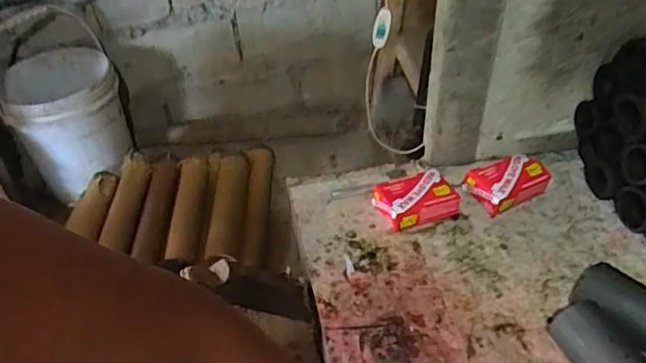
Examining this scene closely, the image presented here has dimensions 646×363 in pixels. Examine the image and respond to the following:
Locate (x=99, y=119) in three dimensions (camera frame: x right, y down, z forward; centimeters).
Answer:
(-53.9, -15.0, 130.2)

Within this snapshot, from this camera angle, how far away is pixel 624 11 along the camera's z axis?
26.63 inches

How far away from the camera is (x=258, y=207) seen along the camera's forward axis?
4.822ft

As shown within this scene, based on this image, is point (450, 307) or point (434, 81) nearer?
point (450, 307)

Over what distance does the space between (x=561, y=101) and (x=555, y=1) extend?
0.515 ft

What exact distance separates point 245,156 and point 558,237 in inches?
37.35

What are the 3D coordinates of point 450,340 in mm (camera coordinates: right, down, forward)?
(131, 164, 576)

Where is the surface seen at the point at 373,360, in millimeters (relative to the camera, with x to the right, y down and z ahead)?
(50, 180, 556)

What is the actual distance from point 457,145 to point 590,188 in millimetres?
190

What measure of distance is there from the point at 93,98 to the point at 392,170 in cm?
79.4

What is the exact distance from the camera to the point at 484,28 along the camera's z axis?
0.637 m

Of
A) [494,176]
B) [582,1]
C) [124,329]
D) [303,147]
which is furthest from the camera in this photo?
[303,147]

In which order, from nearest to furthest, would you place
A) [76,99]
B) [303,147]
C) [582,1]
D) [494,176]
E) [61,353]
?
[61,353]
[582,1]
[494,176]
[76,99]
[303,147]

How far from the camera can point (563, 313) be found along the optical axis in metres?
0.560

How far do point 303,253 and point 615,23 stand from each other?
0.466 meters

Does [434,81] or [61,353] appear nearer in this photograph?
[61,353]

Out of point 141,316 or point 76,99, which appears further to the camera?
point 76,99

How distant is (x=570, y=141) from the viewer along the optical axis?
2.626 feet

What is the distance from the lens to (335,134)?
175.6 cm

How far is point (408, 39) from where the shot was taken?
140.1 cm

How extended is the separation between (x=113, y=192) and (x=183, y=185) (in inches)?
7.80

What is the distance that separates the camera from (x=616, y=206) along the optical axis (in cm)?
71.8

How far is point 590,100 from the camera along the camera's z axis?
2.480 ft
